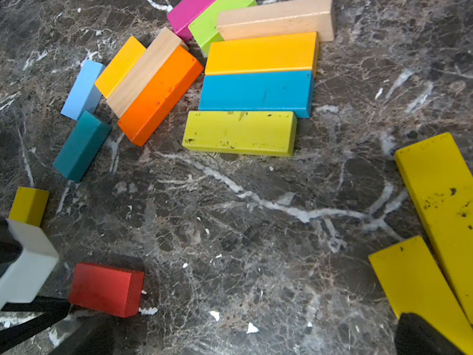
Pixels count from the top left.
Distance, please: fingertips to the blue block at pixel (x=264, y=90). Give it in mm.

158mm

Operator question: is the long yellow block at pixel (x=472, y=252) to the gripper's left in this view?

no

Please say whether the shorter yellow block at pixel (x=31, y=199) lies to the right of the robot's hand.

no

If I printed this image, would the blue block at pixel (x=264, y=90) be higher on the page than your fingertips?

yes

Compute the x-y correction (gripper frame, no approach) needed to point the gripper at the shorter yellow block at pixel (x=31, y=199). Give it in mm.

left: 217mm / down: 65mm

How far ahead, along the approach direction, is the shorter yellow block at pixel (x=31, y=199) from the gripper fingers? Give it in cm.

17.1cm

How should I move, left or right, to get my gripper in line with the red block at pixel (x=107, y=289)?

left

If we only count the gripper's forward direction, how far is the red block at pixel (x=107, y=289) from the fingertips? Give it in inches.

3.7in

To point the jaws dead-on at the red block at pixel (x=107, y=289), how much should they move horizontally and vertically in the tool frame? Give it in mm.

left: 112mm / down: 91mm

